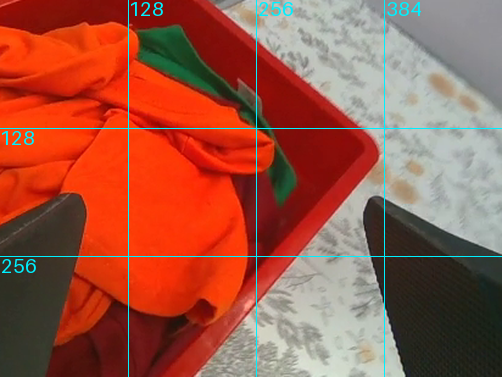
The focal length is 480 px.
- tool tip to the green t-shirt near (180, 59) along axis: 25.8 cm
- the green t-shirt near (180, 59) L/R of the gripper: Left
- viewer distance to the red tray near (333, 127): 39.4 cm
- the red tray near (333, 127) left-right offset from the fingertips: 8.9 cm right
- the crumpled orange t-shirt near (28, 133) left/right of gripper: Left
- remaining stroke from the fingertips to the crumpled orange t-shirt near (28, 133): 8.3 cm
